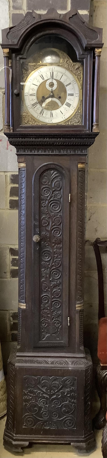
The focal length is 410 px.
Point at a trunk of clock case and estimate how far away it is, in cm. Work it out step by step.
Location: (51, 254)
Opposite edges: (49, 354), (51, 155)
Apparent size = √((51 - 49)² + (354 - 155)²) = 199 px
True size ≈ 101.8 cm
Depth = focal length × true size / apparent size = 410 × 101.8 / 199 = 209.7 cm
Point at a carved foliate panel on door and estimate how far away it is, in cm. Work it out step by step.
Location: (51, 255)
Opposite edges: (51, 164), (51, 344)
Apparent size = 344 - 164 = 180 px
True size ≈ 91.8 cm
Depth = focal length × true size / apparent size = 410 × 91.8 / 180 = 209.1 cm
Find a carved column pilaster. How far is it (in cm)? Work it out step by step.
Location: (80, 257)
Opposite edges: (78, 351), (81, 162)
Apparent size = √((81 - 78)² + (351 - 162)²) = 189 px
True size ≈ 97.0 cm
Depth = focal length × true size / apparent size = 410 × 97.0 / 189 = 210.4 cm
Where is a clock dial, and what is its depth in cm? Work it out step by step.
Location: (51, 94)
Opposite edges: (49, 65), (54, 123)
Apparent size = √((54 - 49)² + (123 - 65)²) = 58 px
True size ≈ 28.4 cm
Depth = focal length × true size / apparent size = 410 × 28.4 / 58 = 200.8 cm
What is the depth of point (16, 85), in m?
1.990
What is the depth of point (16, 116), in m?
2.005
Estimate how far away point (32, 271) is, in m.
2.108
